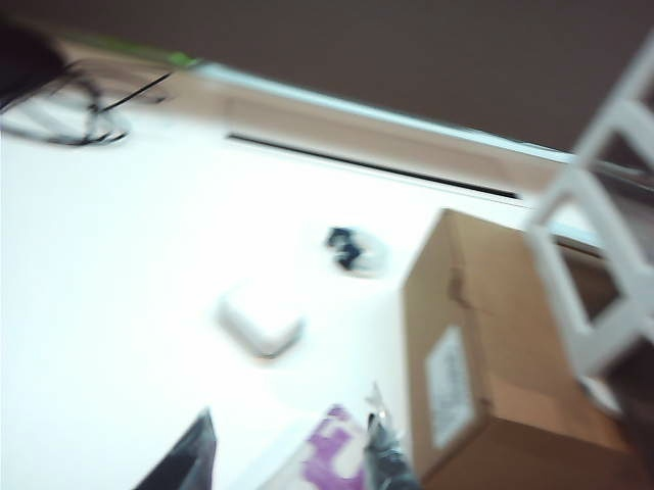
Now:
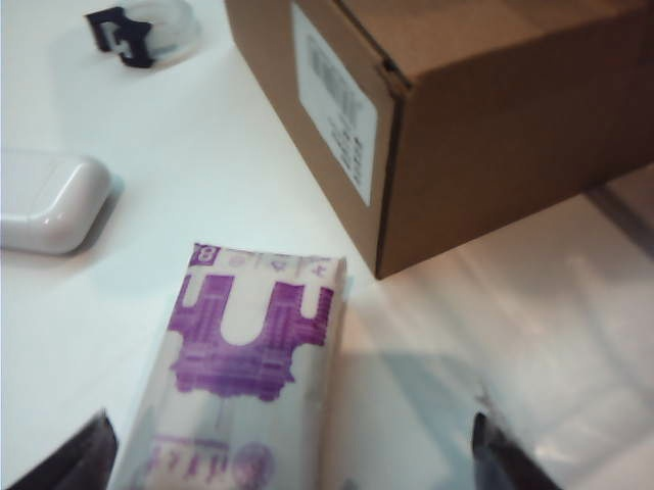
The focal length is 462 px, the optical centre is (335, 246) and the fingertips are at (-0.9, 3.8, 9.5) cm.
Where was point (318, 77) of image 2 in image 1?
[446, 366]
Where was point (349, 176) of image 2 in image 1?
[436, 424]
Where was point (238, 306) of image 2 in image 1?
[348, 455]
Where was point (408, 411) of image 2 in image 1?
out of view
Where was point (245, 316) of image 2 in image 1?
[350, 464]
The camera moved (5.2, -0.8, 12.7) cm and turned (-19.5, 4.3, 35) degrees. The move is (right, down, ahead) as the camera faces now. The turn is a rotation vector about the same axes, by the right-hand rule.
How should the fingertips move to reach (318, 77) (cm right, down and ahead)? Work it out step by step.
Same point in image 1: (446, 366)
Lens distortion: small
With the camera's turn undone = (446, 366) rotated by (19.5, -4.3, -35) degrees = (412, 142)
Shift in x = 412 - 318 = 94 px
Pixels from centre = 412 - 335 = 77 px
Depth = (focal length * move right - pixels from centre * move ahead) / shift = (462 * 5.2 - 77 * 12.7) / 94 = (2402.4 - 977.9) / 94 = 1424.5 / 94 = 15.2 cm
Right of the camera = (x - centre x) * depth / focal length = (318 - 335) * 15.2 / 462 = -0.6 cm
Down from the camera = (y - centre y) * depth / focal length = (77 - 246) * 15.2 / 462 = -5.6 cm
Offset = (right, down, depth) - fingertips = (-0.6, -5.6, 15.2) - (-0.9, 3.8, 9.5) = (0.3, -9.4, 5.7) cm
Is that point where the fingertips would close? no
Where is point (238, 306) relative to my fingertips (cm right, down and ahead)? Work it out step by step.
Same point in image 1: (348, 455)
Lens distortion: small
With the camera's turn undone = (348, 455) rotated by (19.5, -4.3, -35) degrees = (378, 263)
Shift in x = 378 - 238 = 140 px
Pixels from centre = 378 - 335 = 43 px
Depth = (focal length * move right - pixels from centre * move ahead) / shift = (462 * 5.2 - 43 * 12.7) / 140 = (2402.4 - 546.1) / 140 = 1856.3 / 140 = 13.3 cm
Right of the camera = (x - centre x) * depth / focal length = (238 - 335) * 13.3 / 462 = -2.8 cm
Down from the camera = (y - centre y) * depth / focal length = (306 - 246) * 13.3 / 462 = 1.7 cm
Offset = (right, down, depth) - fingertips = (-2.8, 1.7, 13.3) - (-0.9, 3.8, 9.5) = (-1.9, -2.1, 3.8) cm
Is that point where the fingertips would close? no
